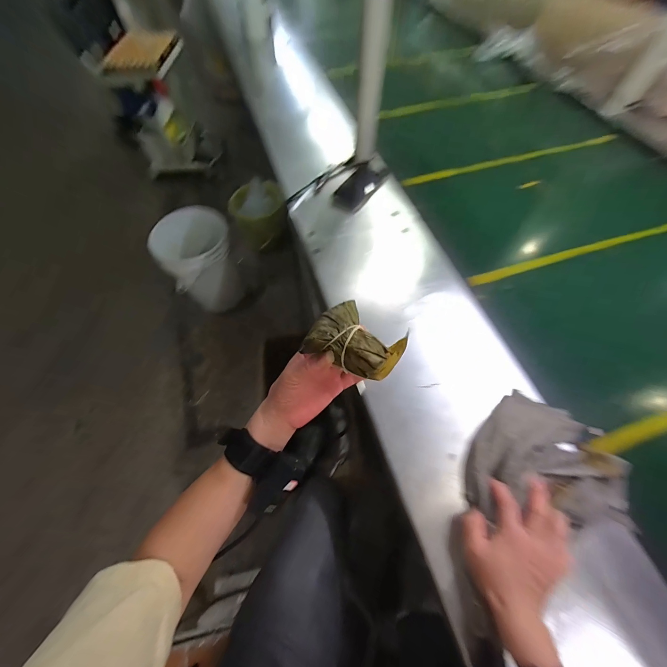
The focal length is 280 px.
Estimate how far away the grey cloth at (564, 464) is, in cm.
40.3
